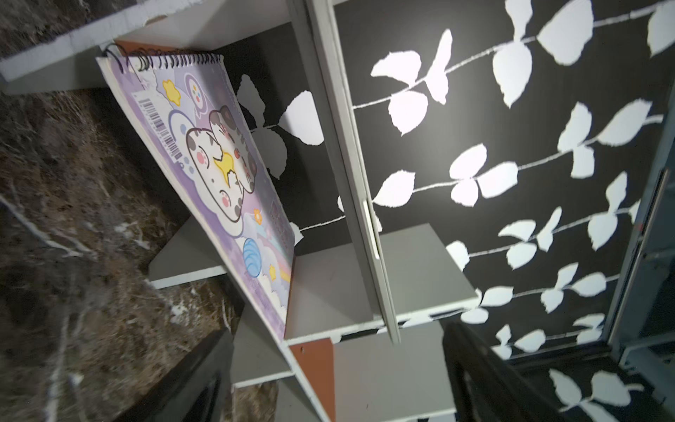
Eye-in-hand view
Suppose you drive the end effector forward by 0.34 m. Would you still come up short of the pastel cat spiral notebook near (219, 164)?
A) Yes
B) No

B

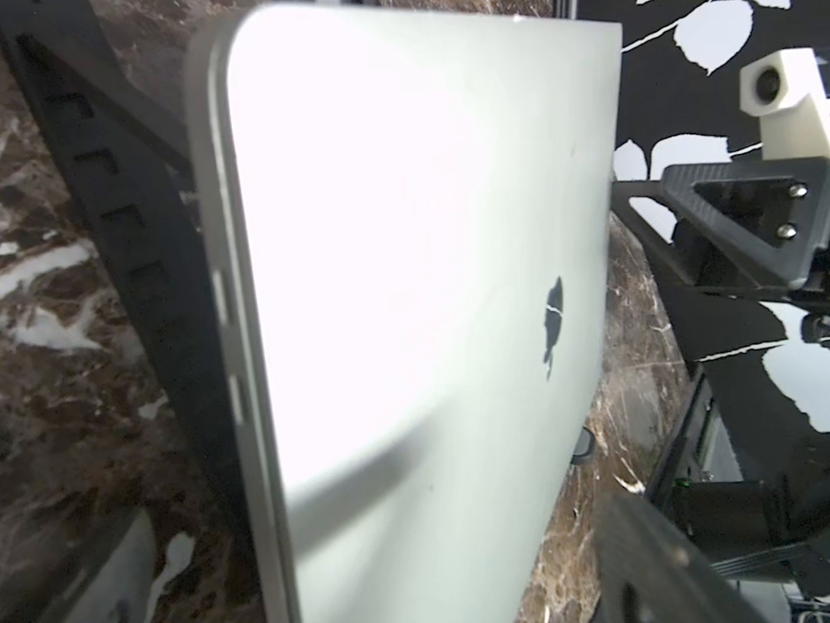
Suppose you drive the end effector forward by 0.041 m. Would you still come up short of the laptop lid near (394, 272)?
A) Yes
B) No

B

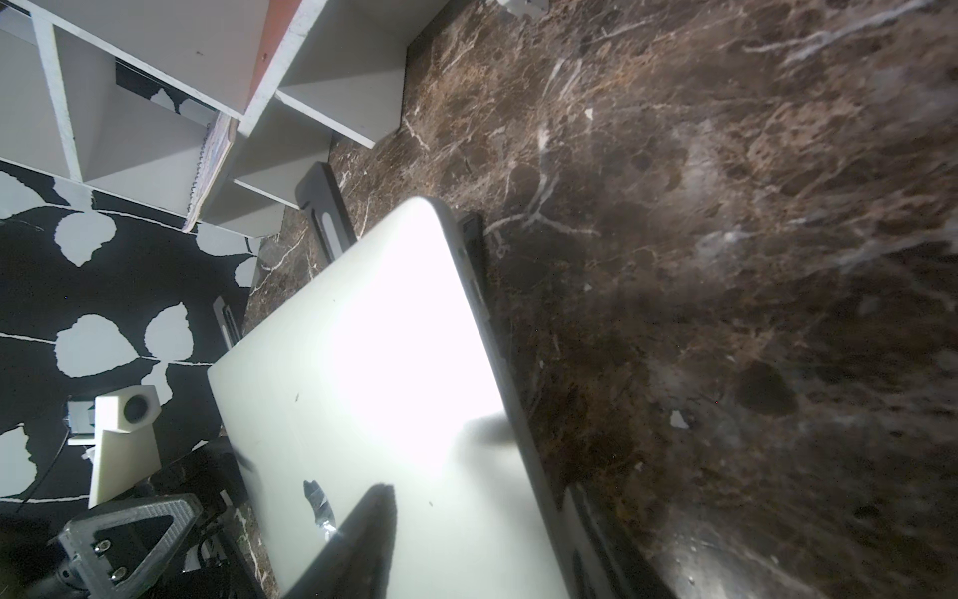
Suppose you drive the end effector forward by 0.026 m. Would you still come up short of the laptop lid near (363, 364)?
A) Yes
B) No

A

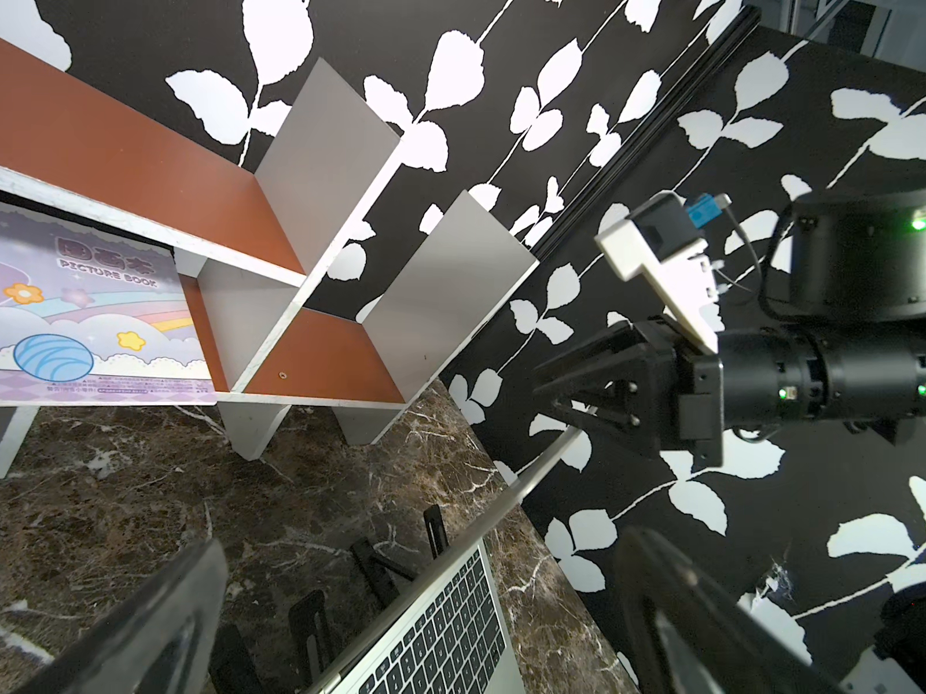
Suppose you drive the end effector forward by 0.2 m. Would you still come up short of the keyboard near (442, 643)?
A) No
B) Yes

A

